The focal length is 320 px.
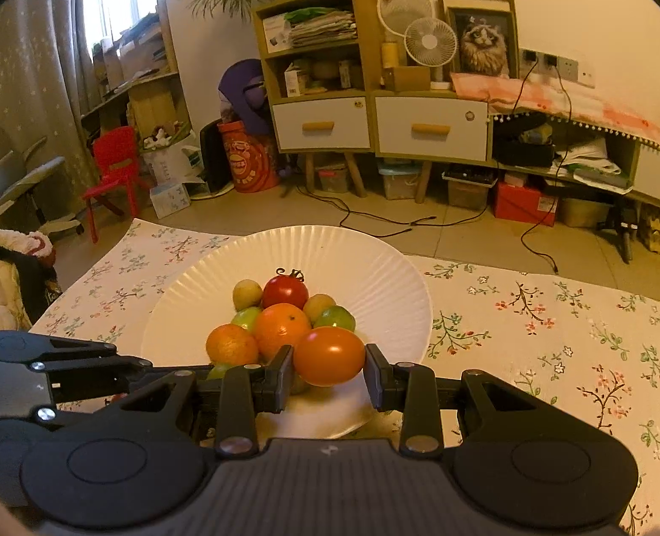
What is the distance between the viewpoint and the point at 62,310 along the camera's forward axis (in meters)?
0.315

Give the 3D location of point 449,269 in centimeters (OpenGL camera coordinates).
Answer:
(10.9, -0.1, -27.5)

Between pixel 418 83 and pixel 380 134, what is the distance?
0.715 feet

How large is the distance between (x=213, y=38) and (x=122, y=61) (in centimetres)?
99.7

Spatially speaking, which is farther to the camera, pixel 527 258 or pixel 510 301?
pixel 527 258

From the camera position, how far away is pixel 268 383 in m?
0.100

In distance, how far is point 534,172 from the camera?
2.607ft

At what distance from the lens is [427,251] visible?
86.4 centimetres

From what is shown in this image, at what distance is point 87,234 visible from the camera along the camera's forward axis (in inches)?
54.82

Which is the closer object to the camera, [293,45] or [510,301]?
[510,301]

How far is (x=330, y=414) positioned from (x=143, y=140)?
1744mm

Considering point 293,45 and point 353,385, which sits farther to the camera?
point 293,45

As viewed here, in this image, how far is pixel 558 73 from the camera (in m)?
0.728

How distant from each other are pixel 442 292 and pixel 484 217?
0.846 m

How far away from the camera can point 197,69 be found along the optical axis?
1328 millimetres

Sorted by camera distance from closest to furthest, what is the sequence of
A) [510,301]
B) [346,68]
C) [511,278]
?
[510,301] → [511,278] → [346,68]

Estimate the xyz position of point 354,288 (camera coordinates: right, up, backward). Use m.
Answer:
(0.019, -0.016, -0.250)

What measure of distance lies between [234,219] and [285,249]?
0.975 metres

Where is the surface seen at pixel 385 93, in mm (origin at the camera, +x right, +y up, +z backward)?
(172, 549, -873)

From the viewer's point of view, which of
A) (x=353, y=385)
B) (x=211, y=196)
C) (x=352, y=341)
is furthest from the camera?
(x=211, y=196)

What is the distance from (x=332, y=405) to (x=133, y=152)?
167.5 centimetres

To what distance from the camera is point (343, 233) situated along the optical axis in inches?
10.91

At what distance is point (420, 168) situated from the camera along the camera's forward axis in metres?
1.018
